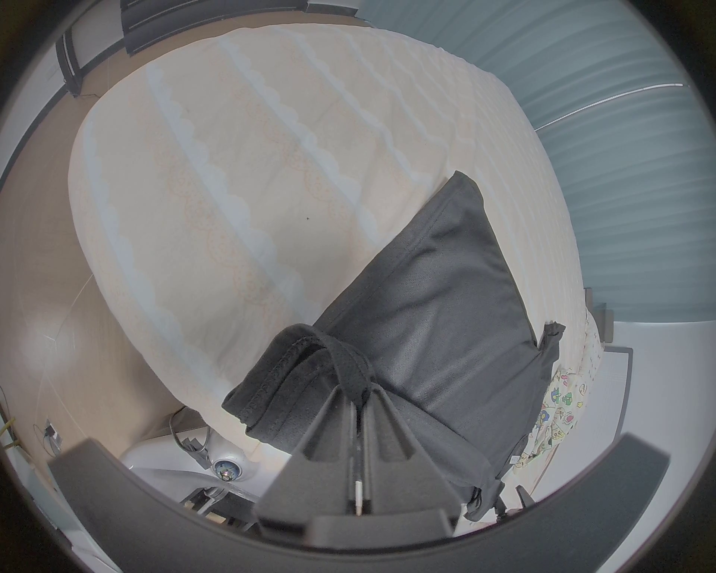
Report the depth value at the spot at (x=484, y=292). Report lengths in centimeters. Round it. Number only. 20
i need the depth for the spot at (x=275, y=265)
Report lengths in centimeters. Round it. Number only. 12
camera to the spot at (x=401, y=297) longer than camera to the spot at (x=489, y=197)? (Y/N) N
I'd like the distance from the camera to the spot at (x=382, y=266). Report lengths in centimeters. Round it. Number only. 14
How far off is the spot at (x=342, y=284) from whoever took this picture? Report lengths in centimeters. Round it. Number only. 13
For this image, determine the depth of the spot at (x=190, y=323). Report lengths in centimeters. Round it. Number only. 9
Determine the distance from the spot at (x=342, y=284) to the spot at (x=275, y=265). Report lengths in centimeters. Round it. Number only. 5
